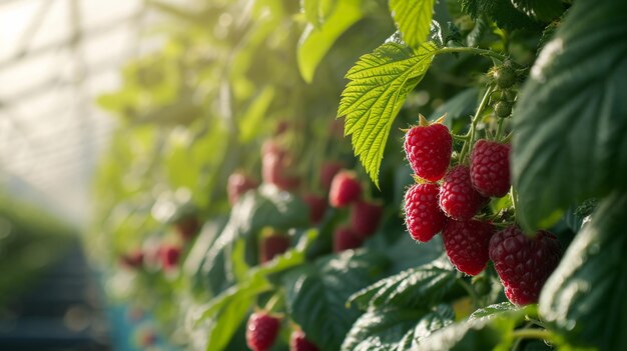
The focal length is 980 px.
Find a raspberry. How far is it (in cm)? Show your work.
Location: (524, 262)
Endpoints: (518, 227), (524, 304)
Size in the image = sqrt((524 - 518)^2 + (304 - 227)^2) = 77 px
Physical size: about 2.8 cm
Depth = focal length * physical size / size in the image = 980 * 2.8 / 77 = 35.6 cm
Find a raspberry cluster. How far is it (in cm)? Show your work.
Location: (462, 206)
Endpoints: (408, 130), (538, 294)
Size in the image = sqrt((538 - 408)^2 + (294 - 130)^2) = 209 px
Physical size: about 7.6 cm
Depth = focal length * physical size / size in the image = 980 * 7.6 / 209 = 35.6 cm
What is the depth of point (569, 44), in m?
0.287
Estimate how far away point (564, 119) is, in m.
0.281
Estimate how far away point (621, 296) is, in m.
0.290
